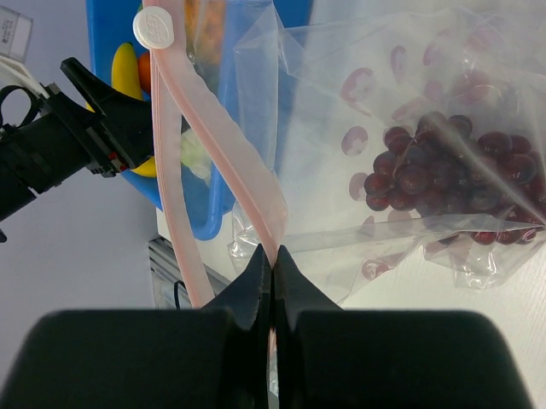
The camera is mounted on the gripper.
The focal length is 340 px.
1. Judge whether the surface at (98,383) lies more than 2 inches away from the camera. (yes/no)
no
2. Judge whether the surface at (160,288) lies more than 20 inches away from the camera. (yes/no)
yes
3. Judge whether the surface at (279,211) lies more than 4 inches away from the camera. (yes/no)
yes
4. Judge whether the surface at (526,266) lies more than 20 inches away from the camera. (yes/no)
no
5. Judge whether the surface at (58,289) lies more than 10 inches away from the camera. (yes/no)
yes
